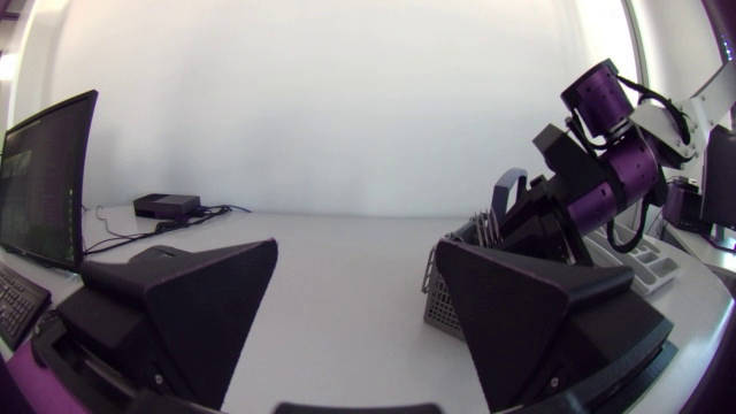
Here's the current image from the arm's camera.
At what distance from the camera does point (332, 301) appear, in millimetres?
approx. 375 mm
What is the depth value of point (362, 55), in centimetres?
approx. 72.3 cm
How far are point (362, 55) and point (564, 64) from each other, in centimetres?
approx. 80.4 cm
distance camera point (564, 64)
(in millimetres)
approx. 701 mm
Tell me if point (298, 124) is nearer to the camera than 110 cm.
yes
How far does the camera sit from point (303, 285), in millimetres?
approx. 415 mm
